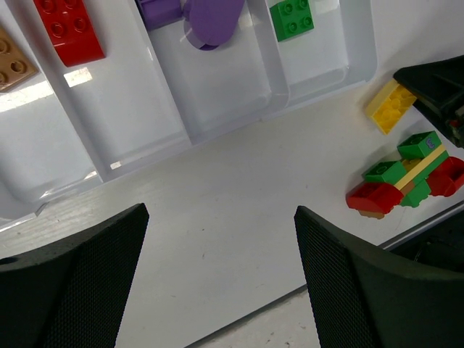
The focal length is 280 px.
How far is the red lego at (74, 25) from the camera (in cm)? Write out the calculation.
True span ≈ 3.2 cm
Edges: (49, 36), (90, 20)
Span in the image = √((90 − 49)² + (36 − 20)²) = 44 px
Depth = focal length × true span ÷ span in the image = 280 × 3.2 ÷ 44 = 20.4 cm
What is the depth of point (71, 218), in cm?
26.8
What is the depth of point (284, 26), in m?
0.259
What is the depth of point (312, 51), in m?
0.293
